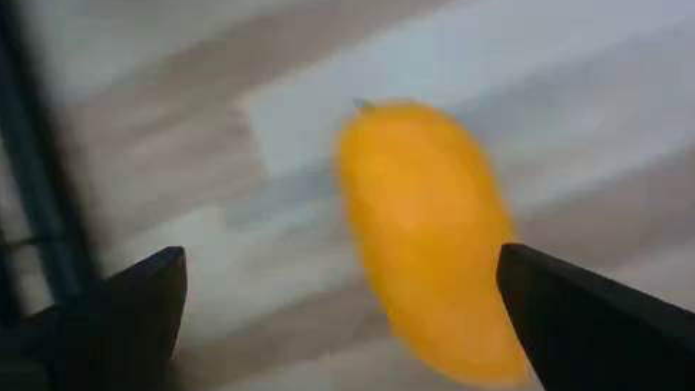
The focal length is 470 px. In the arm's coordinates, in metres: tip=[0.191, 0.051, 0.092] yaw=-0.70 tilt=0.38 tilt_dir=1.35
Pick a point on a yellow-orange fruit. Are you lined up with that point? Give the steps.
Yellow-orange fruit: pixel (432, 239)
Spot straight below the gripper: (365, 224)
Error right in the picture ~ 0.027 m
Error up in the picture ~ -0.002 m
Picture right, in the arm's axes = (cos(yaw), sin(yaw)) = (cos(-0.70), sin(-0.70)) = (0.765, -0.644)
Picture up, in the arm's axes = (-sin(yaw), cos(yaw)) = (0.644, 0.765)
Move = error right * picture right + error up * picture up = 0.027 * (0.765, -0.644) + (-0.002) * (0.644, 0.765) = (0.019, -0.019) m
Target = tip + move = (0.191, 0.051) + (0.019, -0.019) = (0.210, 0.032) m
Distance to move = sqrt(0.019**2 + (-0.019)**2) = 0.027 m
Lined up (within 0.02 m)? 0.027 >= 0.02, so no
